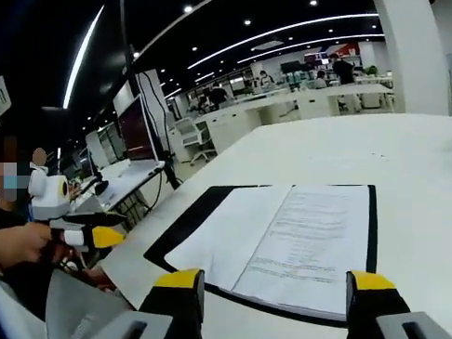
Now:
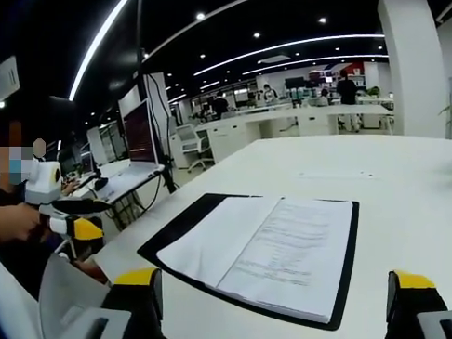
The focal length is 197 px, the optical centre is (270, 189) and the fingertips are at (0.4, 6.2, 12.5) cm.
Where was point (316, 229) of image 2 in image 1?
[334, 218]
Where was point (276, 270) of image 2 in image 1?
[296, 267]
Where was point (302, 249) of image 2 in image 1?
[322, 241]
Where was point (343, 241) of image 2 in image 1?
[364, 229]
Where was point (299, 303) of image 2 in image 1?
[324, 302]
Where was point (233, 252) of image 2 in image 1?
[247, 249]
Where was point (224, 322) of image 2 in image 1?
[244, 328]
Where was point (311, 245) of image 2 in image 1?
[331, 236]
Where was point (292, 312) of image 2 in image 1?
[317, 313]
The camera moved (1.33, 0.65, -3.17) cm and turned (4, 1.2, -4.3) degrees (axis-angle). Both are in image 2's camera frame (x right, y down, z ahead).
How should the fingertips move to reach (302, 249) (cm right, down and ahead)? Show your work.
Match in image 1: (322, 241)
Lens distortion: small
Corrected for the turn = (322, 241) rotated by (-4, -1.2, 4.3) degrees = (314, 259)
Shift in x = 314 − 302 = 12 px
Pixels from centre = 314 − 270 = 44 px
Depth = (focal length × move right − pixels from centre × move ahead) ÷ shift = (197 × 1.33 − 44 × (-3.17)) ÷ 12 = (262.01 − (-139.48)) ÷ 12 = 401.49 ÷ 12 = 33.5 cm
Right of the camera ≈ 5.7 cm
Down from the camera ≈ 10.6 cm
Offset = (right, down, depth) − fingertips = (5.7, 10.6, 33.5) − (0.4, 6.2, 12.5) = (5.3, 4.4, 21.0) cm
Would closing now pinch that exact spot? no
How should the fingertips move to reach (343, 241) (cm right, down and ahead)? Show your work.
Match in image 1: (364, 229)
Lens distortion: too large to triangulate
Estimated depth ≈ 33.5 cm
Right of the camera ≈ 13.4 cm
Down from the camera ≈ 9.5 cm
Offset = (right, down, depth) − fingertips = (13.4, 9.5, 33.5) − (0.4, 6.2, 12.5) = (13.0, 3.3, 21.0) cm
Would closing now pinch that exact spot? no
